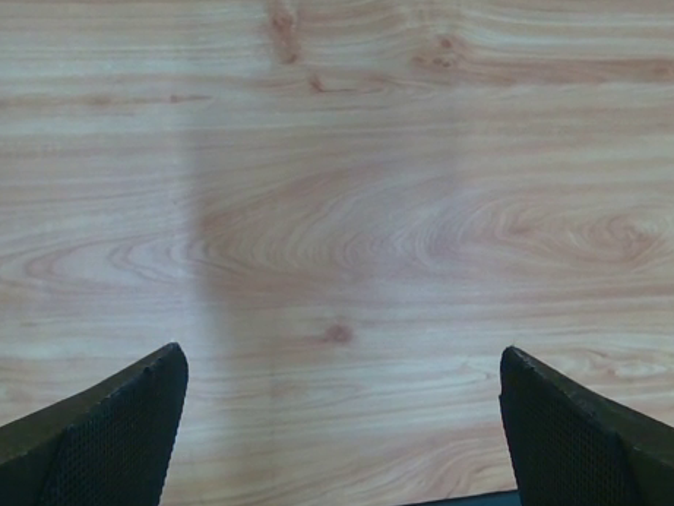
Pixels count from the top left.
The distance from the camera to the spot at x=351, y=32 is 12.5 inches.
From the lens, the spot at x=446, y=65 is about 13.0 inches away.
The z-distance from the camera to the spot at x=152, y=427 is 4.8 inches.
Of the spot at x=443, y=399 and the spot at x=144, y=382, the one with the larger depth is the spot at x=443, y=399.
